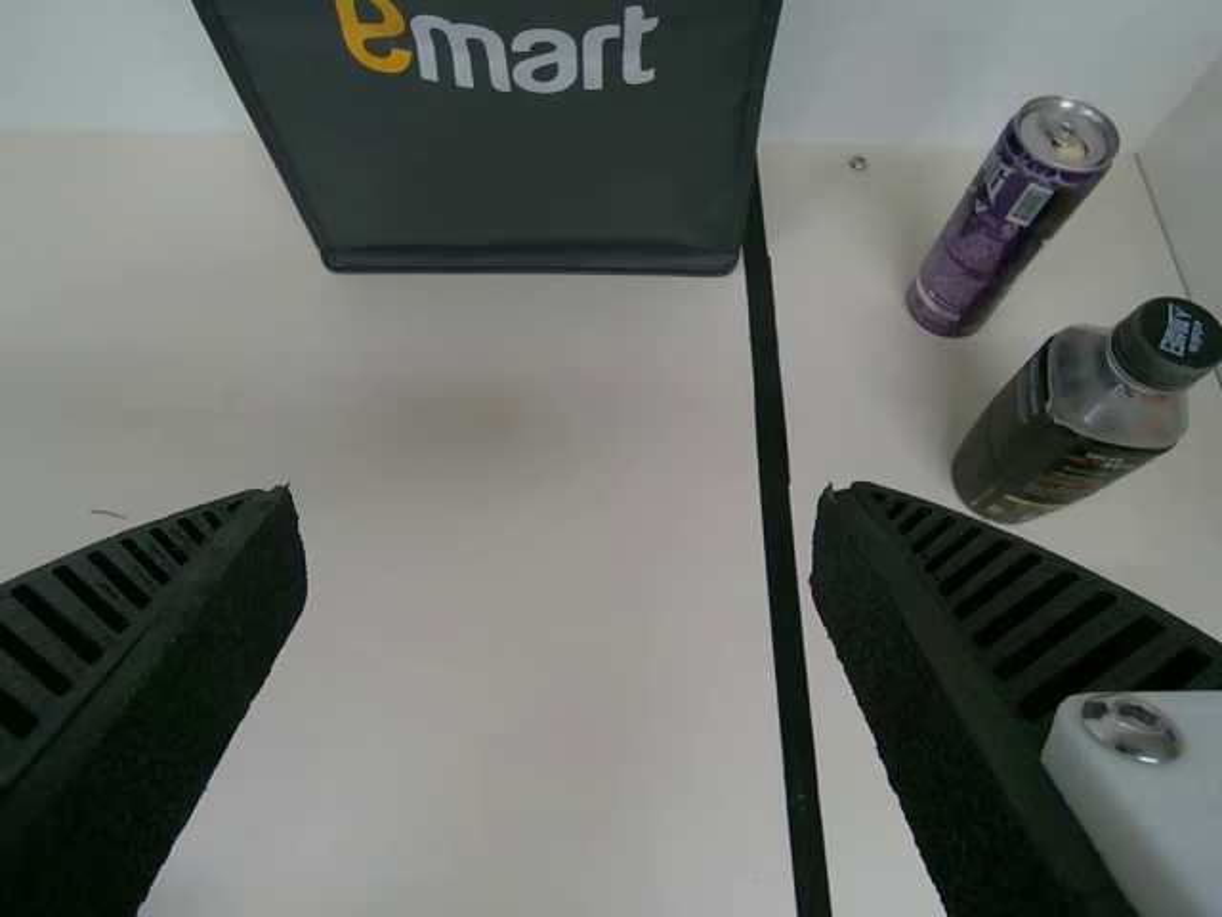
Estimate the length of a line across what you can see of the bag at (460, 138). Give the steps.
Real span ≈ 27.8 cm
Edge pixels: (262, 138), (755, 138)
Span in the image = 755 - 262 = 493 px
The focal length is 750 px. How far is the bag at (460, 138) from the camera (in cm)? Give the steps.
Distance from the camera = focal length · real span / span in the image = 750 · 27.8 / 493 = 42.3 cm
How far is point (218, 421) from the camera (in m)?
0.48
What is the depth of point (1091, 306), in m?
0.53
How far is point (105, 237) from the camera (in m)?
0.54
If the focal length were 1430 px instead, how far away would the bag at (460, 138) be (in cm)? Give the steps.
Distance from the camera = focal length · real span / span in the image = 1430 · 27.8 / 493 = 80.6 cm
